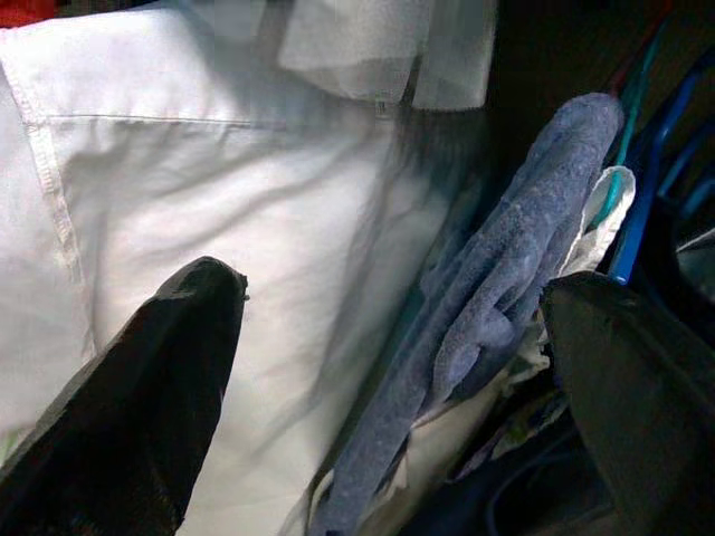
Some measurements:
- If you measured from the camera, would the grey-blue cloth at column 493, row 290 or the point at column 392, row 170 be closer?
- The grey-blue cloth at column 493, row 290 is the nearer one.
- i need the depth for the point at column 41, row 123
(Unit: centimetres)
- Somewhere near 17.5 centimetres.
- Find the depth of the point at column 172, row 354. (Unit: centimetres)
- The depth is 6.5 centimetres.
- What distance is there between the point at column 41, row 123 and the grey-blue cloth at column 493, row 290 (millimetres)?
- 183 millimetres or so.
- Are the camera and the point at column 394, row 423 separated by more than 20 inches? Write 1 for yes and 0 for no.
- 0
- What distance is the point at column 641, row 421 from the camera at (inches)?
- That's 2.7 inches.
